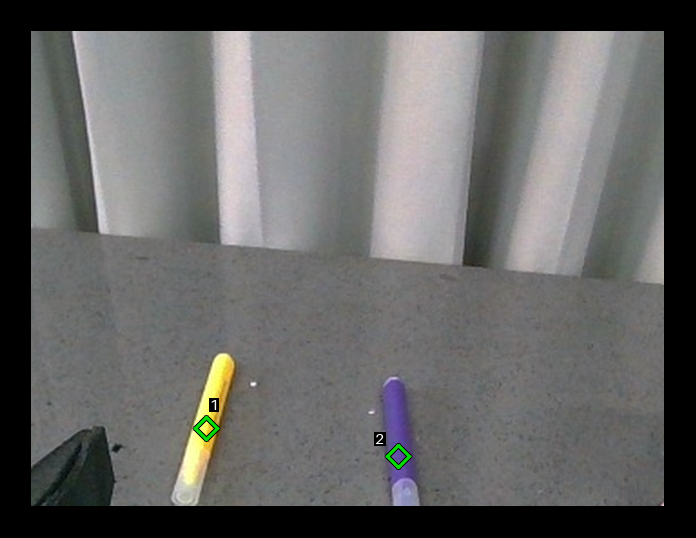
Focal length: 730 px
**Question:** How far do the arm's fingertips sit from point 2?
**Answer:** 14.0 inches

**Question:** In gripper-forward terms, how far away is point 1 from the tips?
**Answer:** 11.0 inches

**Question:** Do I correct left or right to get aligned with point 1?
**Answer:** left

